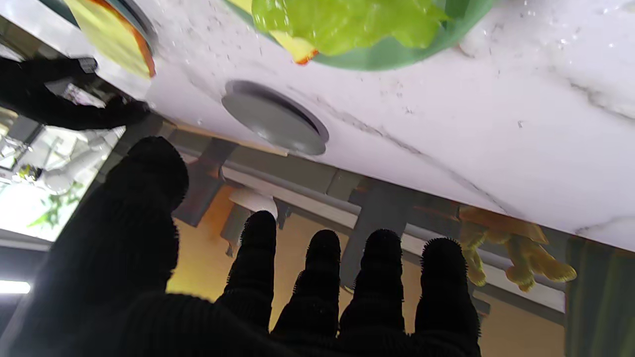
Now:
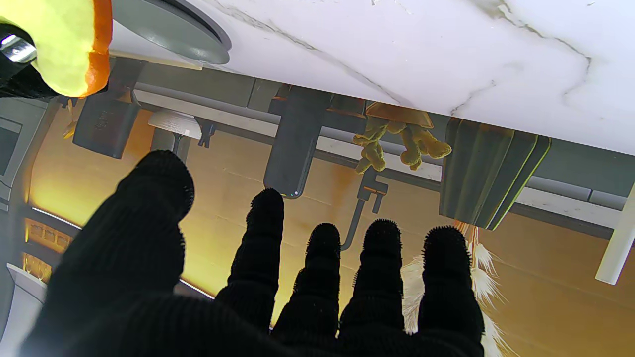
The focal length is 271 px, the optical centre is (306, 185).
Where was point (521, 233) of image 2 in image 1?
out of view
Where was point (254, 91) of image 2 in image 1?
[335, 180]
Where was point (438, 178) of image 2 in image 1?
[561, 308]
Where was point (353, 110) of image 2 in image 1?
[445, 212]
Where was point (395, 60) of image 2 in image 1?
[522, 174]
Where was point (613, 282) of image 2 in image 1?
out of view
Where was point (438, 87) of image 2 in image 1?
[571, 205]
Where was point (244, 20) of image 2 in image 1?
[354, 124]
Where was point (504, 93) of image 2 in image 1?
out of view
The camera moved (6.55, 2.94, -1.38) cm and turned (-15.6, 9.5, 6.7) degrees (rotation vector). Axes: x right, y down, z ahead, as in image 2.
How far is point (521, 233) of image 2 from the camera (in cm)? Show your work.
Same point in image 1: out of view, so can't triangulate
Depth ≈ 40.3 cm
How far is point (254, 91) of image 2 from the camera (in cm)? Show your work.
Same point in image 1: (335, 180)
Lens distortion: small
Corrected for the turn = (335, 180) rotated by (15.6, -9.5, -6.7) degrees = (285, 103)
Parallax in x = 285 - 254 = 31 px
Pixels from centre = 285 - 306 = -21 px
Depth = (focal length × move right - pixels from centre × move ahead) / parallax = (271 × 6.55 - (-21) × (-1.38)) / 31 = (1775.05 - 28.98) / 31 = 1746.07 / 31 = 56.3 cm
